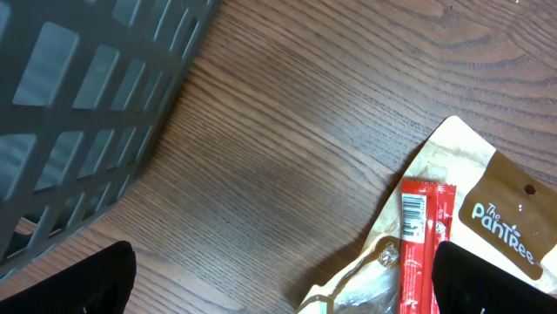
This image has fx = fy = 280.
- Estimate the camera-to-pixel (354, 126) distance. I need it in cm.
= 22
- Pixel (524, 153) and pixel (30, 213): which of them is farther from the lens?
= pixel (524, 153)
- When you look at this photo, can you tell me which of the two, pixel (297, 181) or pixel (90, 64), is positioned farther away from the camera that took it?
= pixel (297, 181)
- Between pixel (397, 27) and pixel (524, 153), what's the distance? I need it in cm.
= 14
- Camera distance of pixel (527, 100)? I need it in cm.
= 21
